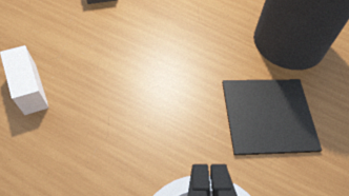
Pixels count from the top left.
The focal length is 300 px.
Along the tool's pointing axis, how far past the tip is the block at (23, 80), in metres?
0.133 m
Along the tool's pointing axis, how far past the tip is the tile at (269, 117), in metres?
0.143 m
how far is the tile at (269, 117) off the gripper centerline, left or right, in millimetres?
right: 69 mm
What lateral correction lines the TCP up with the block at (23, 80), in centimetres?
left: 15.4 cm
